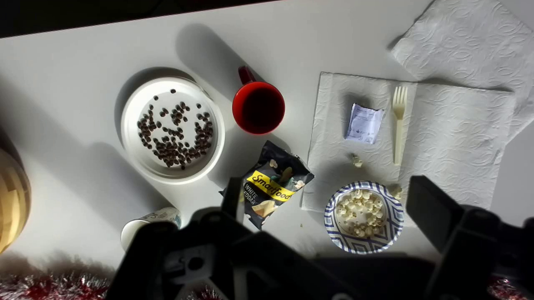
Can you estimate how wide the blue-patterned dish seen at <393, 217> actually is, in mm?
roughly 145 mm
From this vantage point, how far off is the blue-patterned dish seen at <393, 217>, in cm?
Its depth is about 58.7 cm.
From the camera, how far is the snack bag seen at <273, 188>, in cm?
Estimated at 58.0 cm.
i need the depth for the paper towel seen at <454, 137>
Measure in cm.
57.4 cm.
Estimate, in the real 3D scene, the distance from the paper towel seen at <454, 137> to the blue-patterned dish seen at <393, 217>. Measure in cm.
About 18.8 cm apart.
